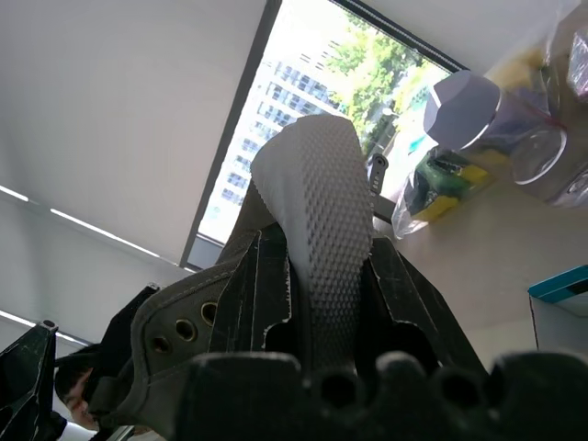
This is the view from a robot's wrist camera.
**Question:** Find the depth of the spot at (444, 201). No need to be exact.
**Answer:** 49 cm.

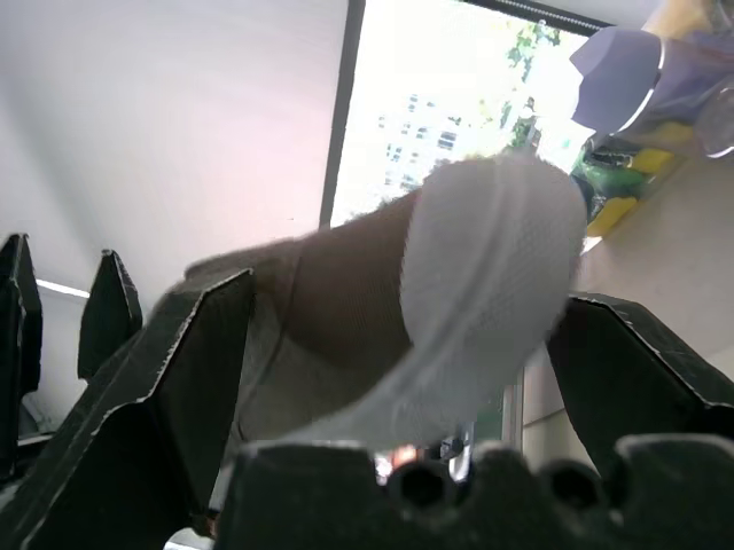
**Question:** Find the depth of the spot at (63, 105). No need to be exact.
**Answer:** 86 cm.

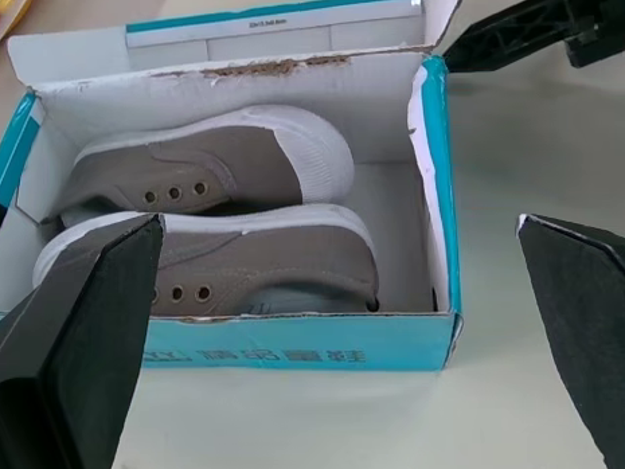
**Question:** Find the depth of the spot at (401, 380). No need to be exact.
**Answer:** 24 cm.

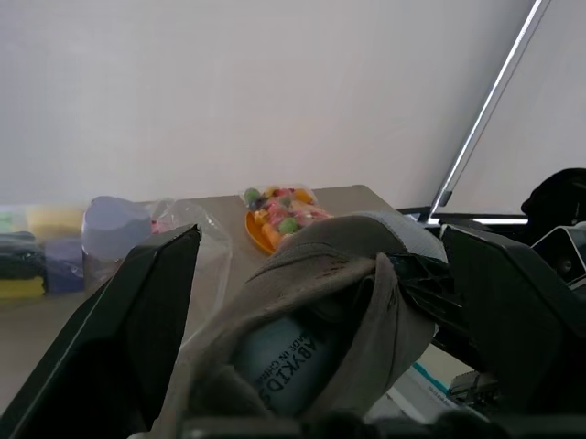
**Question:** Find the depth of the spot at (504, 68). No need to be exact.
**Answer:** 101 cm.

